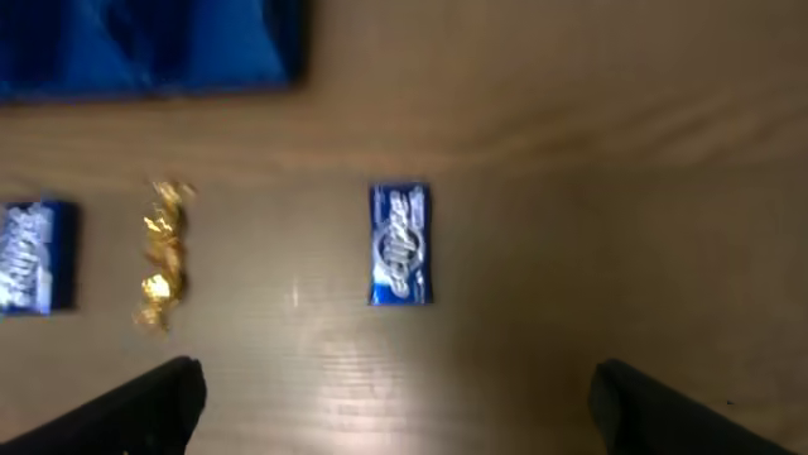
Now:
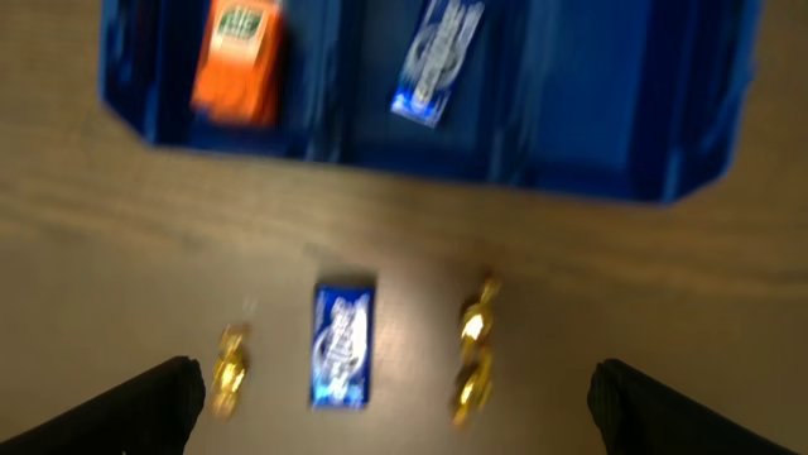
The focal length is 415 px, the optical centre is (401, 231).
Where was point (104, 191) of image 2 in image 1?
out of view
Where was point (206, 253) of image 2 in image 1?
out of view
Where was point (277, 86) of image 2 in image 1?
out of view
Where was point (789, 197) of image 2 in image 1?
[462, 82]
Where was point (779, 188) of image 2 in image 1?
[450, 76]
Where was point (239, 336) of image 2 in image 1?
out of view
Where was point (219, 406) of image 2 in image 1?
out of view
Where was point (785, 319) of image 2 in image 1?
[485, 194]
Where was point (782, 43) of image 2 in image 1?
out of view
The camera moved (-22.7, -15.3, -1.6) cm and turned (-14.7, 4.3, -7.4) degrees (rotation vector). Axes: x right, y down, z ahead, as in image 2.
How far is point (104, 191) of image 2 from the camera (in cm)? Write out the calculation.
Match in image 1: out of view, so can't triangulate
Depth by eye: about 27.0 cm
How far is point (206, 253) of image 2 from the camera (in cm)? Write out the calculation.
Match in image 1: out of view, so can't triangulate
Depth by eye: about 27.4 cm
